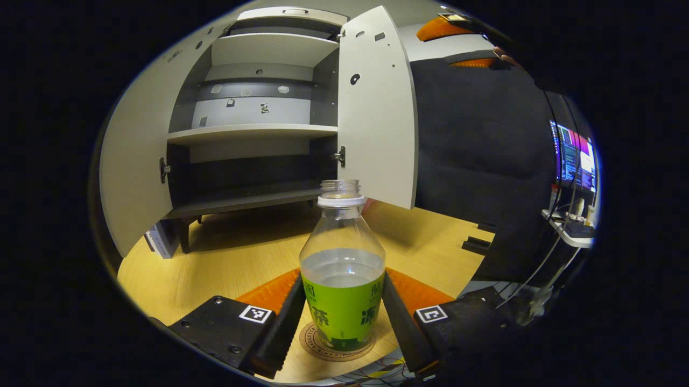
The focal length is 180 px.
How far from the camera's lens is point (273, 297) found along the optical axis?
0.281ft

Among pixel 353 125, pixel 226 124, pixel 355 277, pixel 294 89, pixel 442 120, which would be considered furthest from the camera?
pixel 442 120

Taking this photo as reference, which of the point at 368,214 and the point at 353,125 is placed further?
the point at 368,214

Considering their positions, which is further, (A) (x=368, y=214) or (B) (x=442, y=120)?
(B) (x=442, y=120)

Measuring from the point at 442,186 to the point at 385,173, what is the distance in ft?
3.298

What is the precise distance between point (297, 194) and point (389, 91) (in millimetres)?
355

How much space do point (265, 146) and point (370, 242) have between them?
585 mm

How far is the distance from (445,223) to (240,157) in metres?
0.783

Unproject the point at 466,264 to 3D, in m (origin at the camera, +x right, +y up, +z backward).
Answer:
(0.291, -0.182, -0.301)

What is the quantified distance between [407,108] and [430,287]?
29.7 cm

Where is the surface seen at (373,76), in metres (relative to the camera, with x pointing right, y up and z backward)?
(0.067, 0.308, -0.292)

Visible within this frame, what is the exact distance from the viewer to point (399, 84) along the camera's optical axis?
0.246 meters

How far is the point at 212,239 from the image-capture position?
0.402 meters

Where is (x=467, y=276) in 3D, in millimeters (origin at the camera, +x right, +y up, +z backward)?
(263, -194, -258)

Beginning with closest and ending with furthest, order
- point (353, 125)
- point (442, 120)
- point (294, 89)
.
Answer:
point (353, 125), point (294, 89), point (442, 120)

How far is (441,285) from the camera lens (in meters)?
0.254

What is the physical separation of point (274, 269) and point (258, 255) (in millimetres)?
80

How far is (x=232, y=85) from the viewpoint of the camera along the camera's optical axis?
0.423 metres

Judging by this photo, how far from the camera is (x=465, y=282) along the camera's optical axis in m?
0.242

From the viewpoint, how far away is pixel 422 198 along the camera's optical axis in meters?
1.101

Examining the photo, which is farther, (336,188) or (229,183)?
(229,183)

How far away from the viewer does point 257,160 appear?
0.551 meters

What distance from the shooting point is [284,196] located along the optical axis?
419mm
